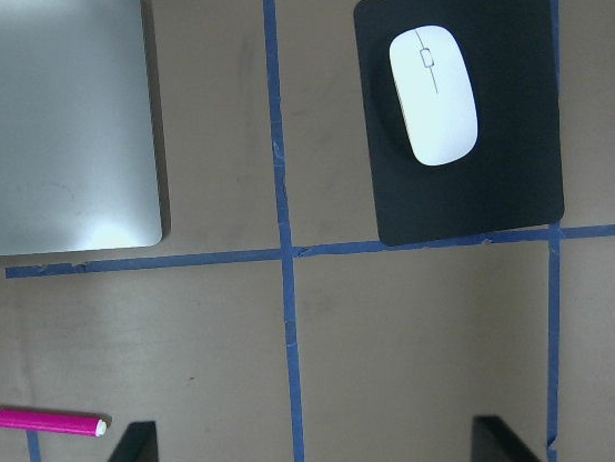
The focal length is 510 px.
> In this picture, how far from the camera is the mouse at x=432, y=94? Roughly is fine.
41 cm
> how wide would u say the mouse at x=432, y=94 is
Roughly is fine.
6 cm
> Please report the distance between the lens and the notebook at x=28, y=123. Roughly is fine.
43 cm
